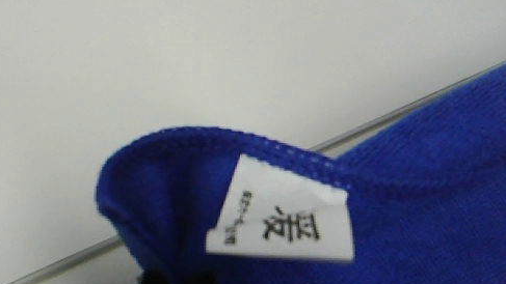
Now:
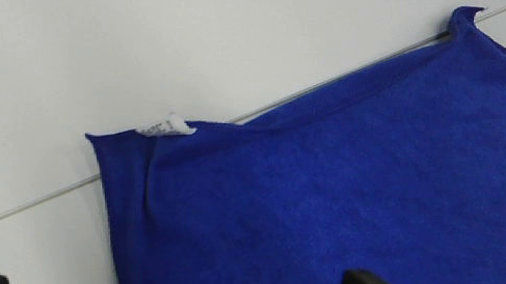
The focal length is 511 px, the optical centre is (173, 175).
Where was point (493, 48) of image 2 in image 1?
out of view
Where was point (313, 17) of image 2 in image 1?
out of view
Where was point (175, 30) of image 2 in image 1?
[187, 16]
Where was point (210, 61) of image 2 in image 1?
[253, 59]
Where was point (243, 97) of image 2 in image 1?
[323, 115]
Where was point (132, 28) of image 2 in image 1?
[114, 16]
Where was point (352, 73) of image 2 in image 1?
out of view
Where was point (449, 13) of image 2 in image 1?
out of view
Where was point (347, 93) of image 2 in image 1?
out of view
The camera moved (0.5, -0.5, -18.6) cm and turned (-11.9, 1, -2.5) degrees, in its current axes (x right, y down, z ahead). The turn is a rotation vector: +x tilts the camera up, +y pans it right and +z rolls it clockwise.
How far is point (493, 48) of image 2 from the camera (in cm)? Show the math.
In image 1: out of view, so can't triangulate
Depth ≈ 39.2 cm
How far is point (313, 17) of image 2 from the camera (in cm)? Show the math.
In image 1: out of view, so can't triangulate
Depth ≈ 40.5 cm
